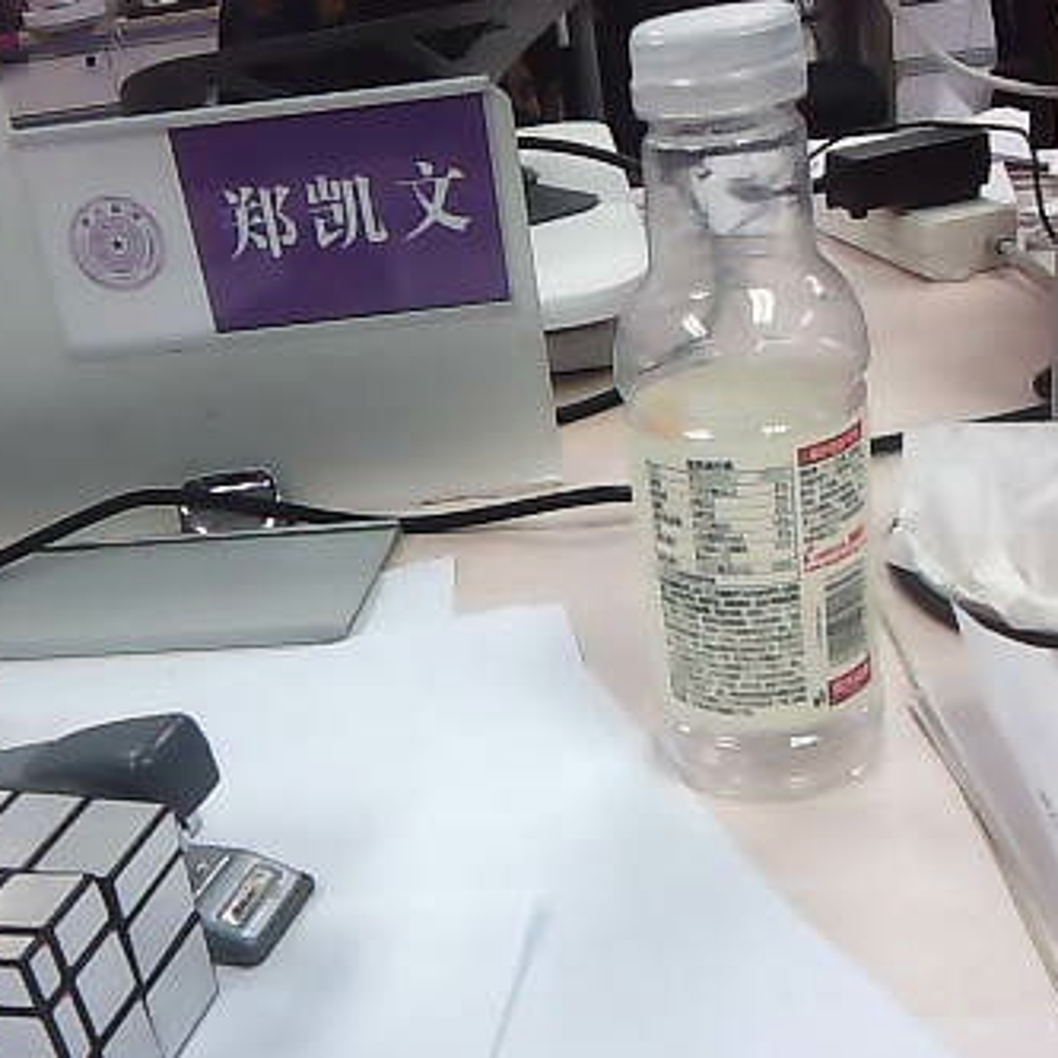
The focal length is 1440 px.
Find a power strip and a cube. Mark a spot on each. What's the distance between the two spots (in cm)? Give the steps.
Power strip: pixel (945, 243), depth ≈ 81.1 cm
Cube: pixel (14, 983), depth ≈ 28.9 cm
Offset in the image plane ≈ 43.0 cm
Depth offset = 81.1 - 28.9 = 52.2 cm
Straight-line distance = √(offset in the image plane² + depth offset²) = √(43.0² + 52.2²) = 67.6 cm
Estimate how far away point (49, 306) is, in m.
0.585
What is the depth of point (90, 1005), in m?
0.306
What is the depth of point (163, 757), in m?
0.360
